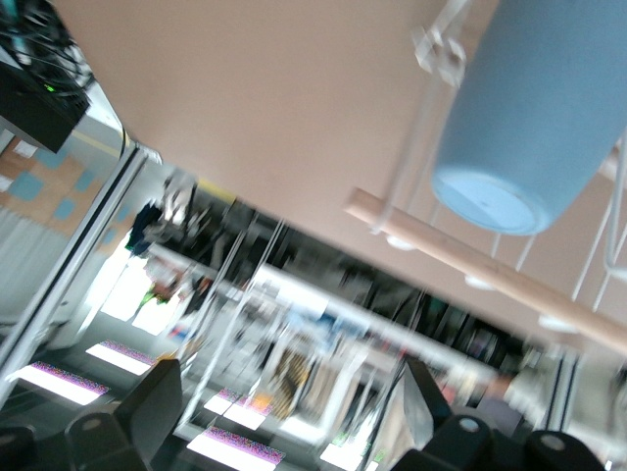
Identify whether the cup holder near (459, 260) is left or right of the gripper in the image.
Right

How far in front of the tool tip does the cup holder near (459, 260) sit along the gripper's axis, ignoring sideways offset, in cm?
3.5 cm

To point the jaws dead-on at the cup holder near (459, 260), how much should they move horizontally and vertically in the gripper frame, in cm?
Right: 8.4 cm / up: 4.9 cm

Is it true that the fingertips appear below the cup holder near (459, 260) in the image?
Yes

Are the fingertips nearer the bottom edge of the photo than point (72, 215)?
Yes

